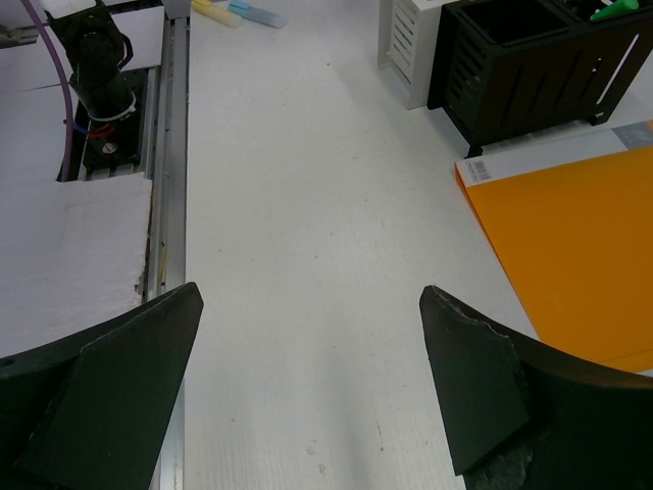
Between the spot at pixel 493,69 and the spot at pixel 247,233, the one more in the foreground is the spot at pixel 493,69.
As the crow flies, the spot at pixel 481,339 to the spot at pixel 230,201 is 40 cm.
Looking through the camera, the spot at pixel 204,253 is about 42 cm away.
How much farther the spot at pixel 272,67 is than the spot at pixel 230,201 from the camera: 14 cm.
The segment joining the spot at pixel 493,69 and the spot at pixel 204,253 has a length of 34 cm.
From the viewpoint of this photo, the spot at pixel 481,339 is 9 cm away.
